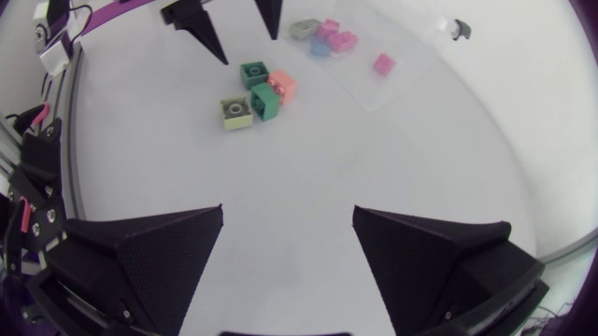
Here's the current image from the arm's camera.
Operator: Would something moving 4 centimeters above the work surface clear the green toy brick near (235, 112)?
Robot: Yes.
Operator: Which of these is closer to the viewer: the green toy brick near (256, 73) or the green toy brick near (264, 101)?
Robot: The green toy brick near (264, 101).
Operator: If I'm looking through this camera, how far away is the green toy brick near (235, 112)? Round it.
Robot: 22 centimeters.
